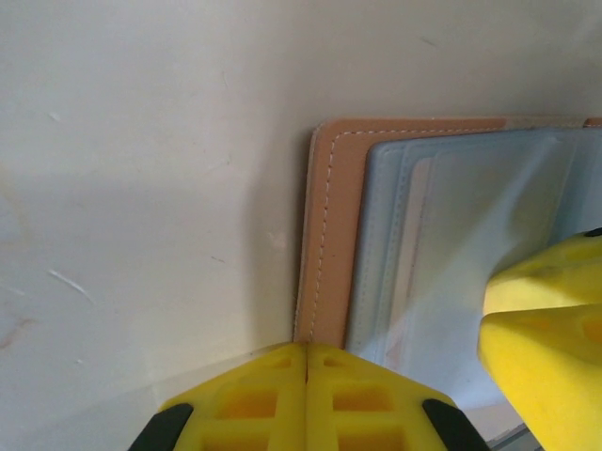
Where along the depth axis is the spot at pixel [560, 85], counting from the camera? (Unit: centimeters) 11.2 cm.
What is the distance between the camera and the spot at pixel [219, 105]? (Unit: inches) 2.5 in.
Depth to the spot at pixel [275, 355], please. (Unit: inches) 3.3 in.
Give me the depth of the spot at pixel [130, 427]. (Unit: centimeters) 7.8 cm.
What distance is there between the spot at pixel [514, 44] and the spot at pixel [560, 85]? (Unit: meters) 0.028 m.
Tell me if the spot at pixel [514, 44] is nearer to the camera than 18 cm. Yes.
